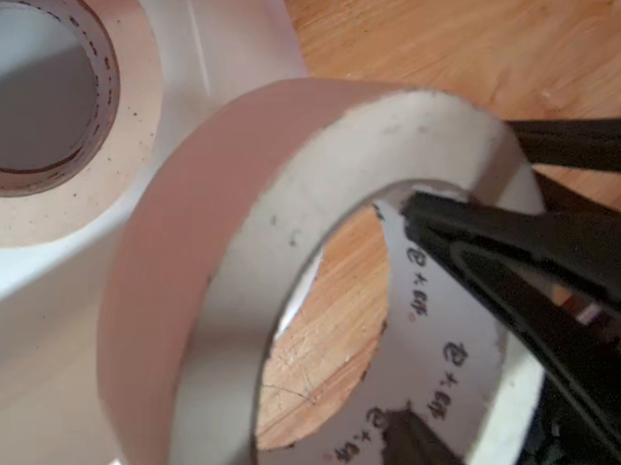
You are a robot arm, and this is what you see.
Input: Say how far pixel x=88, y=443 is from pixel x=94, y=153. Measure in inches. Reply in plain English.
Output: Straight-line distance, pixel x=88, y=443 to pixel x=94, y=153: 4.1 in.
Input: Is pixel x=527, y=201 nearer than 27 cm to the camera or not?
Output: yes
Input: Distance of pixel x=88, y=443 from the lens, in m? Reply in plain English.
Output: Looking through the camera, pixel x=88, y=443 is about 0.202 m away.
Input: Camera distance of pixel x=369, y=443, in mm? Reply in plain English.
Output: Seen from the camera, pixel x=369, y=443 lies at a depth of 185 mm.
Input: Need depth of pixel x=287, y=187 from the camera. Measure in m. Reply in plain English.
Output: Pixel x=287, y=187 sits 0.107 m from the camera.
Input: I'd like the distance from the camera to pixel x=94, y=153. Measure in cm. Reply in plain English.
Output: From the viewpoint of this photo, pixel x=94, y=153 is 19.2 cm away.
